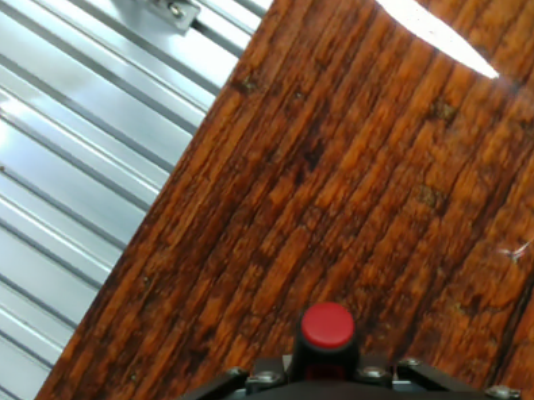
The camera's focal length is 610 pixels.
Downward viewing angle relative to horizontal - 85°
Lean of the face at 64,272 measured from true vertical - 89°
